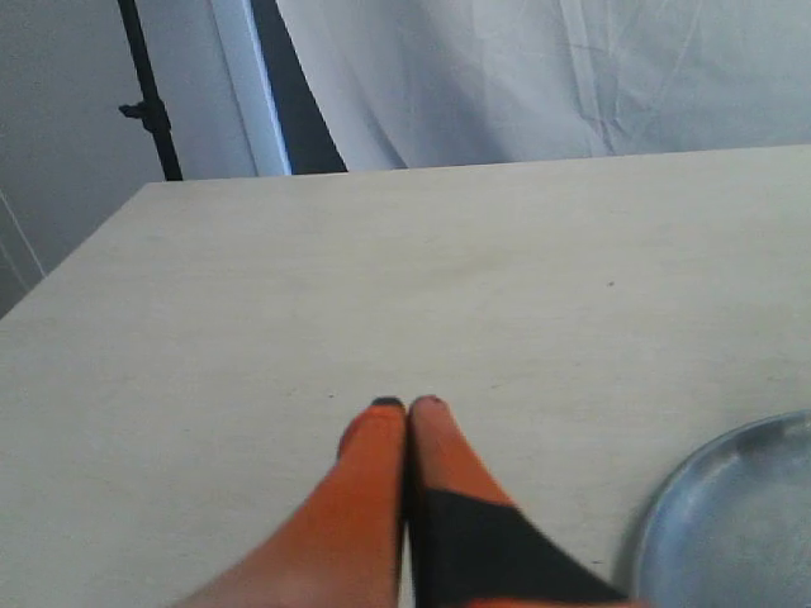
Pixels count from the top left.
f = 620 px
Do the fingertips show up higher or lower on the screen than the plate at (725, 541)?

higher

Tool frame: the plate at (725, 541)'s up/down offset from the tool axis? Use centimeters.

down by 12.8 cm

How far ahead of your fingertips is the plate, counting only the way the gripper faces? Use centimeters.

11.0 cm

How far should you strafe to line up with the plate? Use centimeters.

right by 13.5 cm

